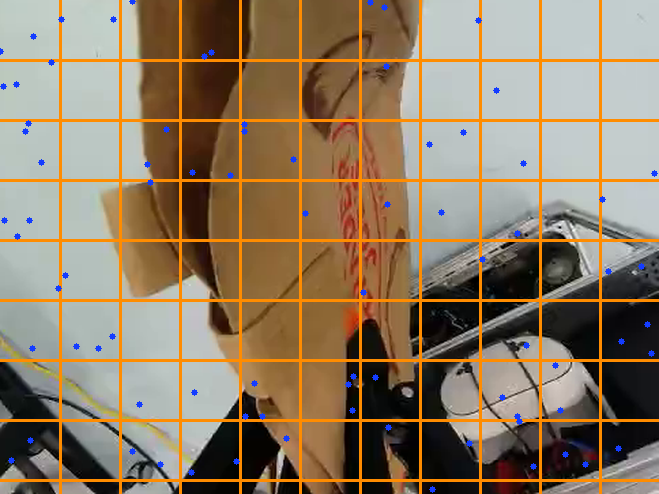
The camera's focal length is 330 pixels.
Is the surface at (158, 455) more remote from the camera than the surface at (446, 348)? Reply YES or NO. YES.
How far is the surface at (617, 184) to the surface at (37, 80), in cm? approx 127.7 centimeters
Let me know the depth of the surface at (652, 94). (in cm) Looks like 62.9 centimeters.
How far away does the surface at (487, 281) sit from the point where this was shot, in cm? It's about 67.7 centimeters away.
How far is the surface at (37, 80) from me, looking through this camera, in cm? The camera is 71.1 centimeters from the surface at (37, 80).
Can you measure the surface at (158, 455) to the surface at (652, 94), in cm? Looks like 162.2 centimeters.
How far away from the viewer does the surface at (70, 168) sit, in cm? Somewhere near 77.0 centimeters.
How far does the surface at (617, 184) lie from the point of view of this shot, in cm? The camera is 69.0 centimeters from the surface at (617, 184).
